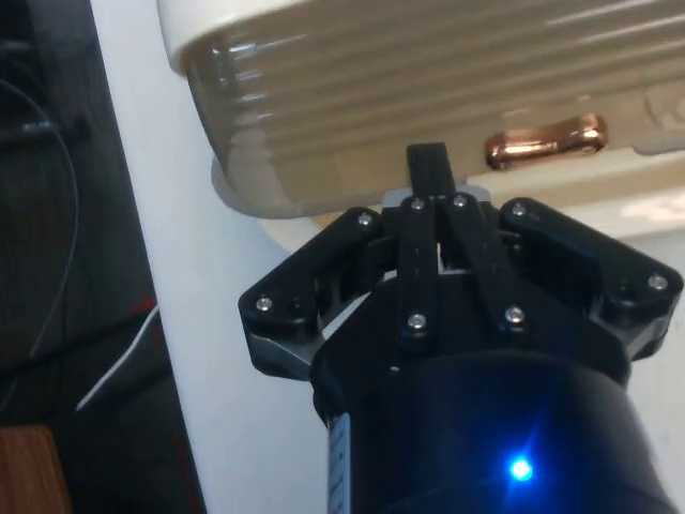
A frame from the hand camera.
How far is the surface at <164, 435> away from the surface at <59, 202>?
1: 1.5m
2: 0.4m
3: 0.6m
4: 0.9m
3
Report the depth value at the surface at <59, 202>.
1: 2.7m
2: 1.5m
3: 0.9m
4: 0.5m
2
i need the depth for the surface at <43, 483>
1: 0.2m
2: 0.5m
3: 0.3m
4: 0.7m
4
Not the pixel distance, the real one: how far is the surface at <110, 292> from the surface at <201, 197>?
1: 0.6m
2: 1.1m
2
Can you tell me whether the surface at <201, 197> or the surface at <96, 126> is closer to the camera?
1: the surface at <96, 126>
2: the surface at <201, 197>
2
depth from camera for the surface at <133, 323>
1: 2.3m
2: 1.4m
2
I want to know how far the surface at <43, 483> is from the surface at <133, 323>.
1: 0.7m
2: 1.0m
1
